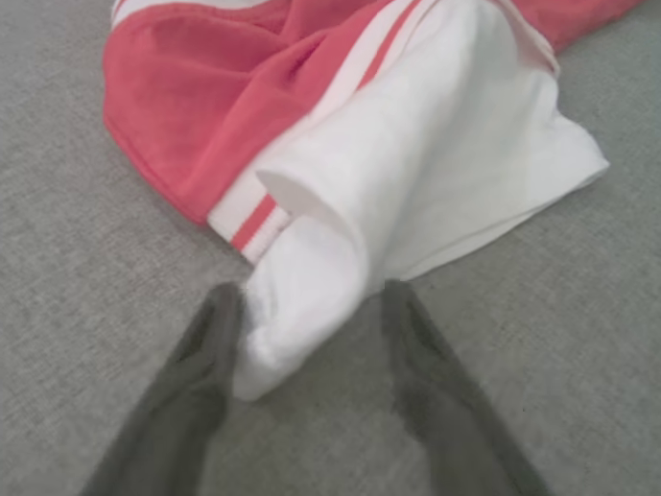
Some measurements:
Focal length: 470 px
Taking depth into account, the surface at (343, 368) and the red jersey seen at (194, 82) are 8 centimetres apart.
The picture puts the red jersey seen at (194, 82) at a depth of 12 centimetres.
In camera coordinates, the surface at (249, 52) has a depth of 14 centimetres.
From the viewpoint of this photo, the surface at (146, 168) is 12 centimetres away.
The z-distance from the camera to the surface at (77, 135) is 13 centimetres.
